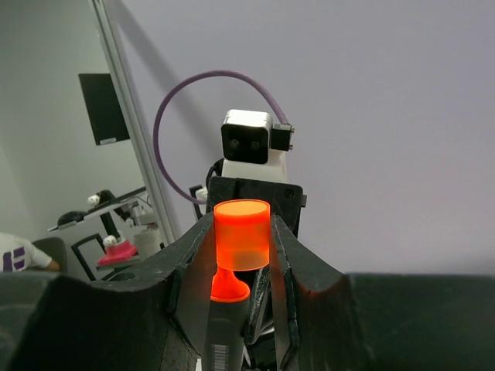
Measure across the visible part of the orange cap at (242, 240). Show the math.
Physical span ≈ 3.3 cm
Endpoints: (241, 199), (243, 269)
Span in the image = √((243 - 241)² + (269 - 199)²) = 70 px
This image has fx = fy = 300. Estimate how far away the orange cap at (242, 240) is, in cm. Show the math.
Distance = focal length × physical span / span in the image = 300 × 3.3 / 70 = 14.1 cm
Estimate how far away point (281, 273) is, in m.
0.079
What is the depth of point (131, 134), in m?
0.803
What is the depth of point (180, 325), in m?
0.072
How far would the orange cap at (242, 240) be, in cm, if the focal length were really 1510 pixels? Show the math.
Distance = focal length × physical span / span in the image = 1510 × 3.3 / 70 = 71.2 cm
